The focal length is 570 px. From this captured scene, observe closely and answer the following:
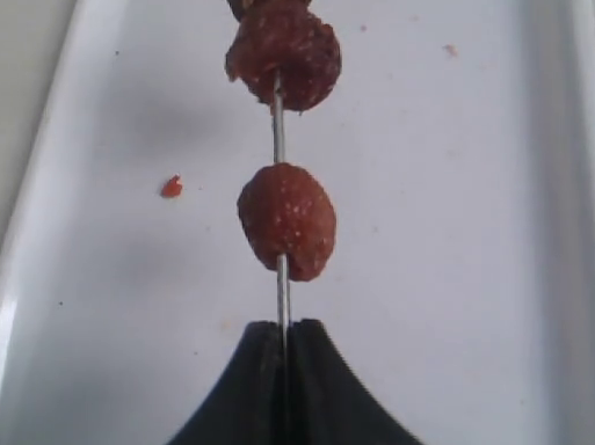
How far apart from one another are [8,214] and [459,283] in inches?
6.62

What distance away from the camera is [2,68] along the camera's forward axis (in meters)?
0.252

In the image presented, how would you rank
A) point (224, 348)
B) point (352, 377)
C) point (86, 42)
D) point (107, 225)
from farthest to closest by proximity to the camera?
point (86, 42), point (107, 225), point (224, 348), point (352, 377)

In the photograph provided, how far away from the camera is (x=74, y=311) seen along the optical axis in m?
0.194

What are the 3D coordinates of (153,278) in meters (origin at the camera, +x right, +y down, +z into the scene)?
(-0.049, 0.019, 0.192)

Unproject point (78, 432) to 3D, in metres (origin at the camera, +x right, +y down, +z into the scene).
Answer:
(-0.068, 0.065, 0.178)

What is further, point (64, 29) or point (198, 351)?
point (64, 29)

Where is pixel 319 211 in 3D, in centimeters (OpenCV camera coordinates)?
(0.4, -0.2, 11.0)

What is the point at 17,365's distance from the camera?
0.622 feet

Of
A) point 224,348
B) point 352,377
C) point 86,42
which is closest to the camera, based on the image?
point 352,377

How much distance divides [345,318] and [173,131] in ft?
0.319

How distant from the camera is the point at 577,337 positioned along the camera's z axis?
15.4 centimetres

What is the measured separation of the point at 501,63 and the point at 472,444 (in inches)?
4.69

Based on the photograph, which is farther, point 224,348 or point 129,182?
point 129,182

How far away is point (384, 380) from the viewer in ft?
0.534

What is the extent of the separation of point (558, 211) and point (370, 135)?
6.2cm

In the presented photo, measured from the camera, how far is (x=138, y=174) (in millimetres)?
210

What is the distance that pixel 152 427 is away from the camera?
0.173m

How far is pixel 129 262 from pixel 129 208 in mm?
21

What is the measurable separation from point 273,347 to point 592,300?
96 millimetres

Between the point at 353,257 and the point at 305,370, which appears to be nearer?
the point at 305,370

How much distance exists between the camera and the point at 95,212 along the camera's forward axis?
20.8 centimetres

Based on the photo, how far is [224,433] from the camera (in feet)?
0.254
